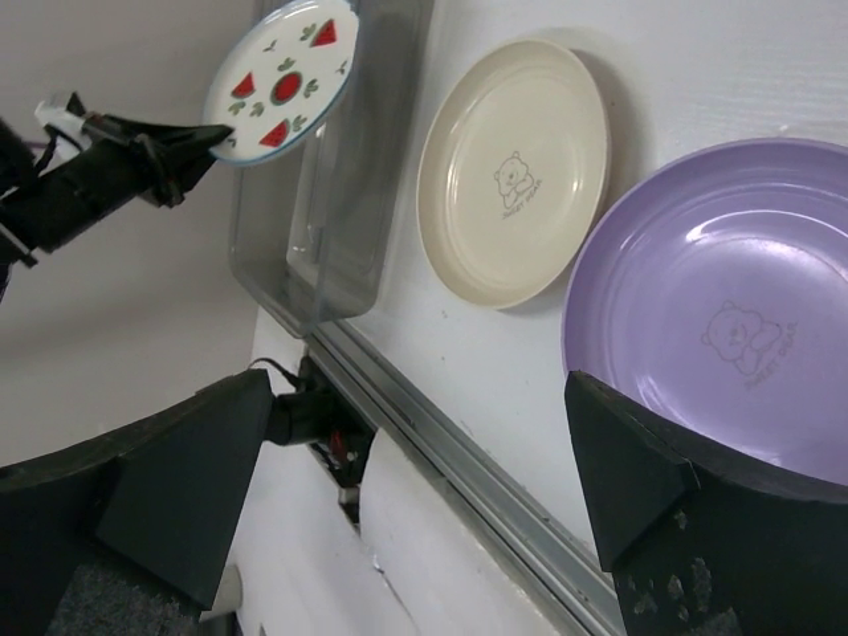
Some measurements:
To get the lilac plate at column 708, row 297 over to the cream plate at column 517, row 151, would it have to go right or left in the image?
Left.

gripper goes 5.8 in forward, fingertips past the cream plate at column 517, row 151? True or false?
False.

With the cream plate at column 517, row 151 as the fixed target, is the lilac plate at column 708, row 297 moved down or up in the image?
Up.

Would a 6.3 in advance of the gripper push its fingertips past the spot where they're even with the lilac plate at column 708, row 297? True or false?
True.

